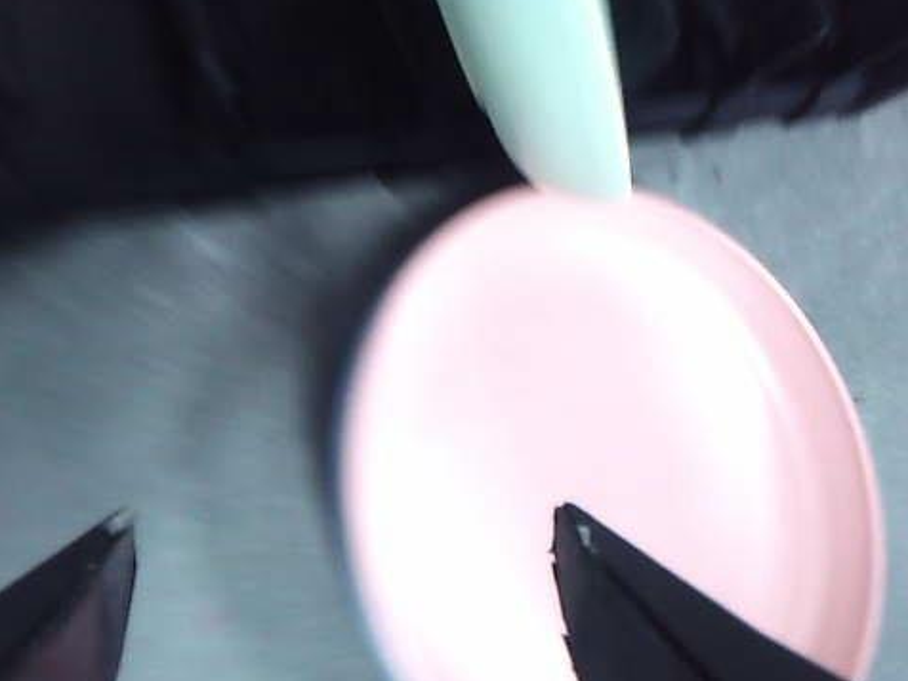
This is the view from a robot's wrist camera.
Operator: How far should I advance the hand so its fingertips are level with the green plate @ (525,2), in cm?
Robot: That'd be 7.7 centimetres.
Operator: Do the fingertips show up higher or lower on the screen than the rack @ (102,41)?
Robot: The fingertips are lower in the photo.
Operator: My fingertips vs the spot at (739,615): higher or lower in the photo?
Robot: The fingertips are higher in the photo.
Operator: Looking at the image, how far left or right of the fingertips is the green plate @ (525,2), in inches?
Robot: My estimate is 1.3 inches right.
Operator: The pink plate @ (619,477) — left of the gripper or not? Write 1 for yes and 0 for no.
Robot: 0
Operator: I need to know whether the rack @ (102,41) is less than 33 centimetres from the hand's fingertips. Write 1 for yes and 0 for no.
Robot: 1
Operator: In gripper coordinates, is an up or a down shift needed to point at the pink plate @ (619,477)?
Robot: The gripper should go down.
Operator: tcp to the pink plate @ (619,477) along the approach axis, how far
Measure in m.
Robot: Looks like 0.164 metres.
